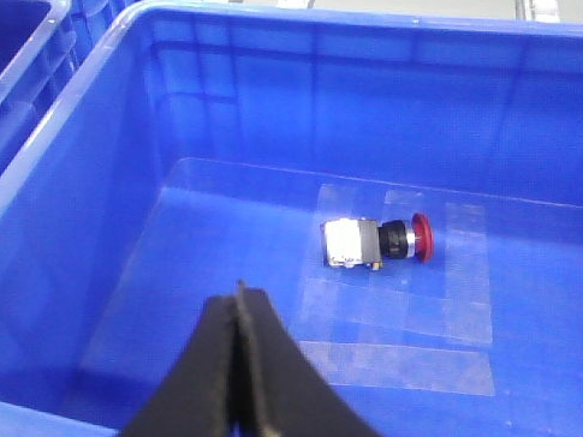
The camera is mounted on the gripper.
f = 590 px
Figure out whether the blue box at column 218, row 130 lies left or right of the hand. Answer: Left.
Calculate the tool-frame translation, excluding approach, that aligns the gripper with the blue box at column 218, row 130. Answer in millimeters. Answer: 13 mm to the left; 74 mm down.
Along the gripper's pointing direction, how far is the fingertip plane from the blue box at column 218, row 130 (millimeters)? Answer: 403 mm.
